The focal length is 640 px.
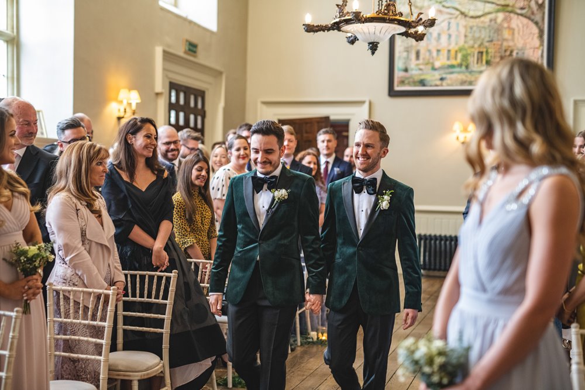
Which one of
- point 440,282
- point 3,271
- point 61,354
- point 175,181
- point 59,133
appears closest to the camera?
point 3,271

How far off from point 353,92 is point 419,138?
1441 mm

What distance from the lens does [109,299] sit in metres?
3.07

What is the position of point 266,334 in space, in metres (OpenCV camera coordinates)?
(-0.14, 0.73, 3.33)

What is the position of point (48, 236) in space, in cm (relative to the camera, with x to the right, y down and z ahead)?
(-151, 26, 396)

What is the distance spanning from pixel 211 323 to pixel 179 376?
1.26 feet

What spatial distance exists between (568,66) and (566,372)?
996 centimetres

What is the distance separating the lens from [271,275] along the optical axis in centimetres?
334

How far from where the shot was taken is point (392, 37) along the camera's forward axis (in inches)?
436

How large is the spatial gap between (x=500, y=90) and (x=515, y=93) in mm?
39

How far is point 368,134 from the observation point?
344 centimetres

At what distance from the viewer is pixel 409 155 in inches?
440

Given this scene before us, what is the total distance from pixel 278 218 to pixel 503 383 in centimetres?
187

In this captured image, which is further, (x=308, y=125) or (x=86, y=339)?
(x=308, y=125)

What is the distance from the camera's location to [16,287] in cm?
266

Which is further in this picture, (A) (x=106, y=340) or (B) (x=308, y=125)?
(B) (x=308, y=125)

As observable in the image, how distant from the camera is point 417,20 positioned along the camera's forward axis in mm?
6262

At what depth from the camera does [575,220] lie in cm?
157

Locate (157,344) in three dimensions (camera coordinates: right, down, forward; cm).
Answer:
(-77, 85, 366)

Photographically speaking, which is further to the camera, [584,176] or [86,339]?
[86,339]

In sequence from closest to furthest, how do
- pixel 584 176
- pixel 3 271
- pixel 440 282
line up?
pixel 584 176 → pixel 3 271 → pixel 440 282

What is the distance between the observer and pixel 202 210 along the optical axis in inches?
195

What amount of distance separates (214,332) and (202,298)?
0.75 ft
